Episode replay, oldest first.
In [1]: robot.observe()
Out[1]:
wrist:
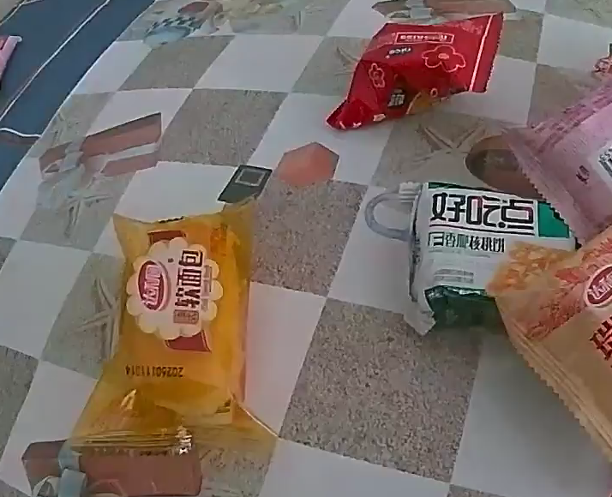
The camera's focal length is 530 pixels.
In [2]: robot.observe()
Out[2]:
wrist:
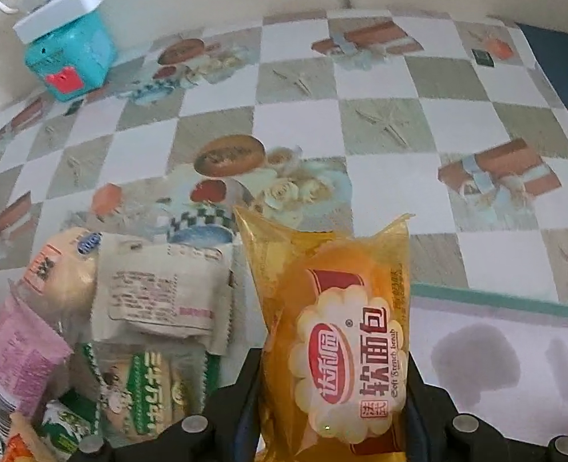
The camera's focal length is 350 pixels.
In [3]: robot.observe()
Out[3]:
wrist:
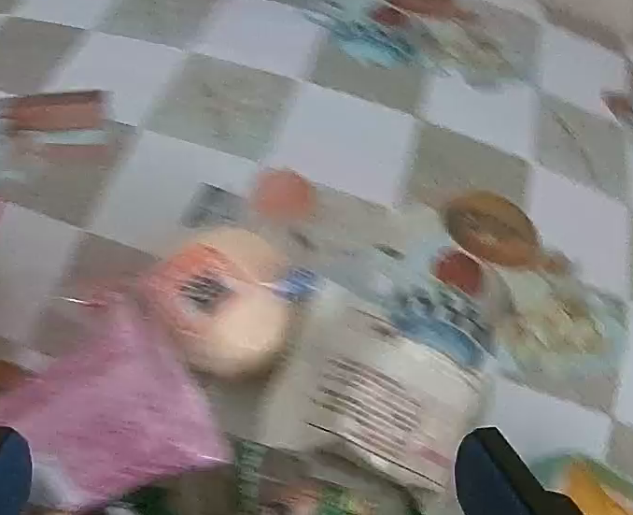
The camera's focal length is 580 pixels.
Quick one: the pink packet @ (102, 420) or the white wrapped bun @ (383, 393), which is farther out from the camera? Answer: The white wrapped bun
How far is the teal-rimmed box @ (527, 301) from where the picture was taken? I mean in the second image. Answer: 15.1 cm
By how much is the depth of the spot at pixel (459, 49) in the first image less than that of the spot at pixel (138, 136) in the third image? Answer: 4.7 cm
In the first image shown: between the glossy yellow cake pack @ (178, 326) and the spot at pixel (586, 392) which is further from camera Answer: The glossy yellow cake pack @ (178, 326)
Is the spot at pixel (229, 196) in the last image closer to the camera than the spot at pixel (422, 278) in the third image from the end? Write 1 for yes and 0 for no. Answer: 0
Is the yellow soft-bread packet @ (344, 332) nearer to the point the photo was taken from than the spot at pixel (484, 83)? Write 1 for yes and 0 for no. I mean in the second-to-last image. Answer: 1
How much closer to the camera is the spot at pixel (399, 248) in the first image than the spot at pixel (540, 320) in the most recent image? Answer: 3.4 cm
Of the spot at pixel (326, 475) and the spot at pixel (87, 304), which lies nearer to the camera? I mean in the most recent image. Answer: The spot at pixel (326, 475)
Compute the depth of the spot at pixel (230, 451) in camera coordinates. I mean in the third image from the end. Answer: 19.0 cm
